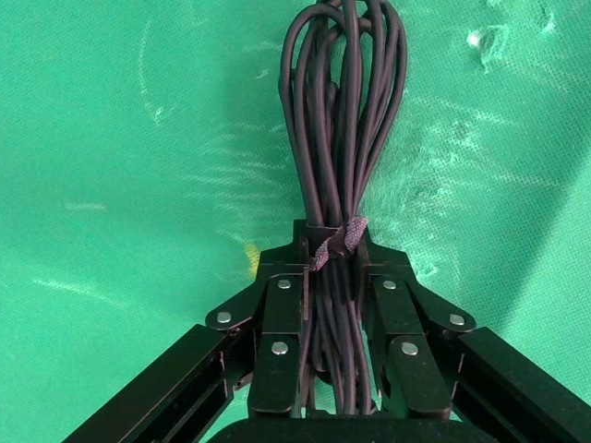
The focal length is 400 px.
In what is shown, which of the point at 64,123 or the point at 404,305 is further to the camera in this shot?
the point at 64,123

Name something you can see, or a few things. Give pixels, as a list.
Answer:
- data cable (343,138)

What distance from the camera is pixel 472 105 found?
0.156m

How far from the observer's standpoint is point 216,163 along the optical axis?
0.175 meters

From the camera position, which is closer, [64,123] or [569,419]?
[569,419]

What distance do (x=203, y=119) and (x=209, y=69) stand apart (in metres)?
0.020

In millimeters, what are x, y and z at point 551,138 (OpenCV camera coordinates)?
(101, -33, 155)

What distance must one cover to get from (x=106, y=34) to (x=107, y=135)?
41 mm

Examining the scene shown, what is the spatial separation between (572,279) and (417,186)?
0.077 m

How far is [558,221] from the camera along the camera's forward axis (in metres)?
0.161

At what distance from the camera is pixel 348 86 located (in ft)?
0.451

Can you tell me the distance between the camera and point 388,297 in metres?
0.113

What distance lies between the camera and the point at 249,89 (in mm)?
168

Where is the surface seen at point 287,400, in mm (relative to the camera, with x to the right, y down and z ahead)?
(-2, 36, 80)

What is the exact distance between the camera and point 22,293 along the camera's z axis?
0.659 feet

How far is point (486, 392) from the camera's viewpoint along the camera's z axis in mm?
92

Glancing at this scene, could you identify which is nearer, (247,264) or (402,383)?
(402,383)

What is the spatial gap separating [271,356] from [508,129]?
130mm
